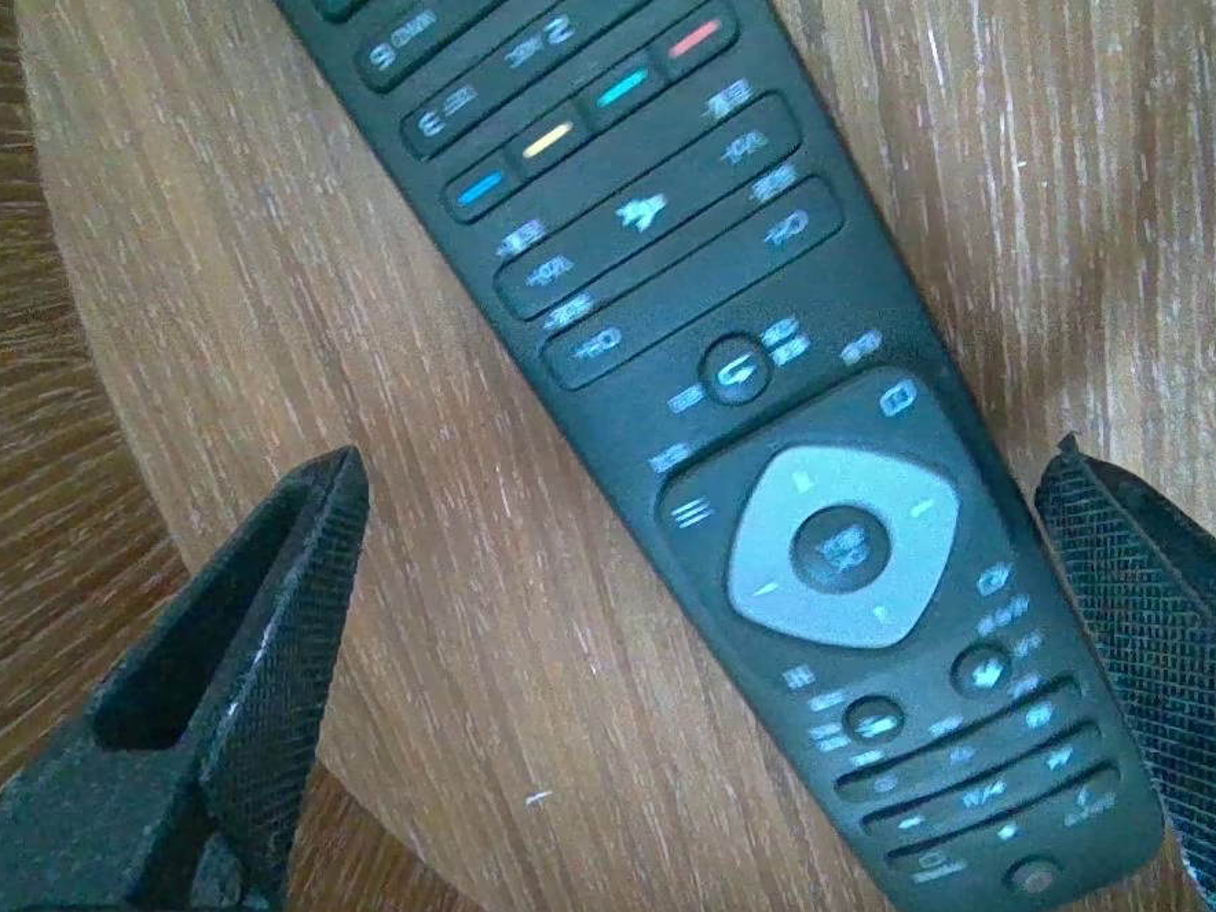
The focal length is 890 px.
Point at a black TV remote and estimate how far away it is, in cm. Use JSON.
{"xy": [601, 132], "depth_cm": 10.7}
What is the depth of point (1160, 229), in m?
0.124
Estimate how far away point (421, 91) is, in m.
0.107
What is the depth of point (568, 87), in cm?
10.5
